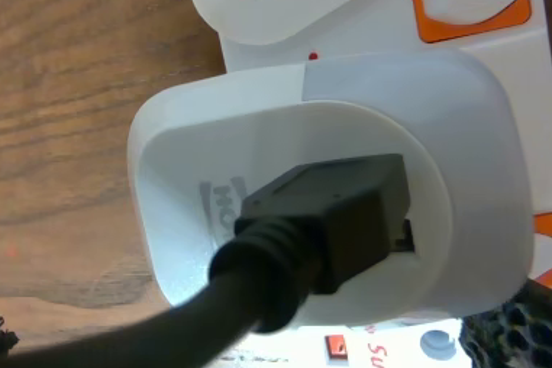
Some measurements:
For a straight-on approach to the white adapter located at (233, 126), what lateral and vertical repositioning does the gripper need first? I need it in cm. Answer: Right 0.4 cm; up 4.1 cm.
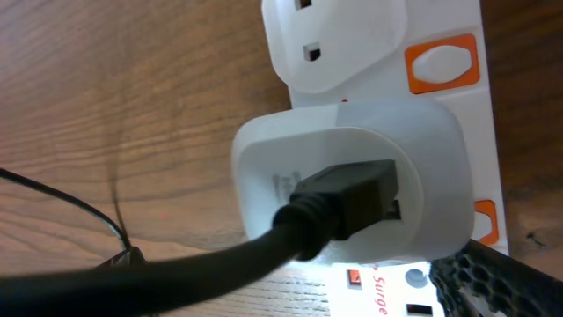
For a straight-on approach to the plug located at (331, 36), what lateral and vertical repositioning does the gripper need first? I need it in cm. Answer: Right 1.8 cm; up 6.8 cm.
